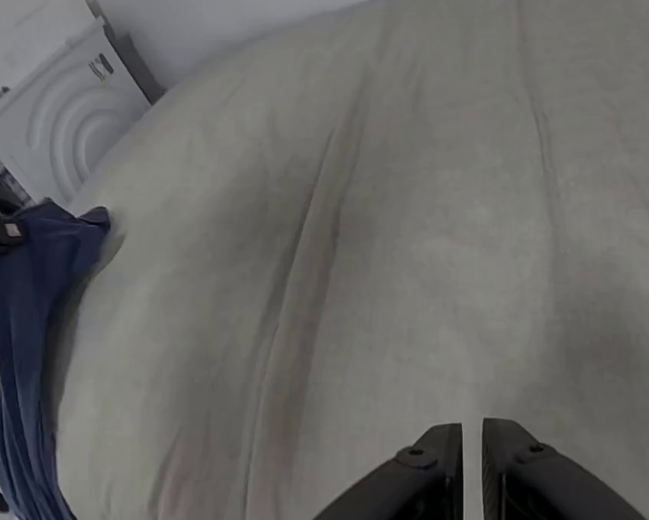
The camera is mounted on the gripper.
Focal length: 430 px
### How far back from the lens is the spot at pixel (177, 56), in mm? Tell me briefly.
The depth of the spot at pixel (177, 56) is 1400 mm.

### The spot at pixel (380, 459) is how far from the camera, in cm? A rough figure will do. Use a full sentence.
The distance between the lens and the spot at pixel (380, 459) is 24 cm.

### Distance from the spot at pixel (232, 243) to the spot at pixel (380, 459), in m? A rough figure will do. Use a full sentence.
Measured point to point, the spot at pixel (380, 459) and the spot at pixel (232, 243) are 0.29 m apart.

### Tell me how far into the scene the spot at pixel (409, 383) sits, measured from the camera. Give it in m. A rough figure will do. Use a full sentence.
The spot at pixel (409, 383) is at a depth of 0.26 m.

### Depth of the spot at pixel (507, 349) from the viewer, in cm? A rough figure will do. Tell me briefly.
The spot at pixel (507, 349) sits 23 cm from the camera.

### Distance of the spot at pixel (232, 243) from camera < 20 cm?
nope

